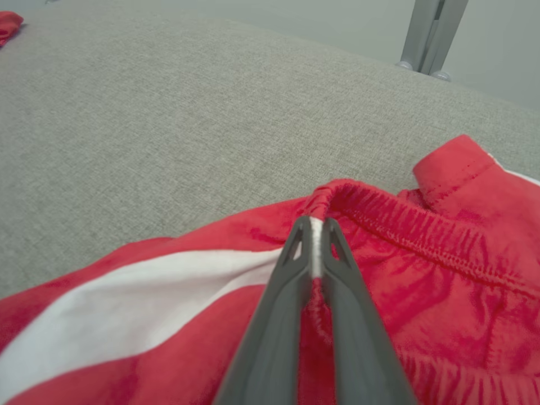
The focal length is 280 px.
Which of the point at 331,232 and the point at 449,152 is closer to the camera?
the point at 331,232

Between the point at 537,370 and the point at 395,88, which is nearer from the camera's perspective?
the point at 537,370

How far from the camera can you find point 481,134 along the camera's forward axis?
0.162 metres

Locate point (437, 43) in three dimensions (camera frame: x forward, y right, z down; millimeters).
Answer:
(425, 279, -267)

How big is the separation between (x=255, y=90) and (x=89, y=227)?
135mm

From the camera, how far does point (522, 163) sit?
145 mm

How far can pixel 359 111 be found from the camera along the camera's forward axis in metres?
0.181

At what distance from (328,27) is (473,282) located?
1.805 feet

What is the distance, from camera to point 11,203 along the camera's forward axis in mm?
163

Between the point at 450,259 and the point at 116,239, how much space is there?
0.495 ft

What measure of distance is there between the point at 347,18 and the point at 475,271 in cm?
52.5

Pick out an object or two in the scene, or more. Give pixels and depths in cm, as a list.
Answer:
- garment (452, 293): 10.3 cm
- metal post (424, 32): 42.6 cm

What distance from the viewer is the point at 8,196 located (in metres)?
0.166

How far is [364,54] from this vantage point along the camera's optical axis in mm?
508

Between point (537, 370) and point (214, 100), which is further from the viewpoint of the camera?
point (214, 100)

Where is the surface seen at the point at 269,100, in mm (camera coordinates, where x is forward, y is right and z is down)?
(195, 0, -71)

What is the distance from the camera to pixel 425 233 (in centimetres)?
11.3

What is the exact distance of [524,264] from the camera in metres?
0.100
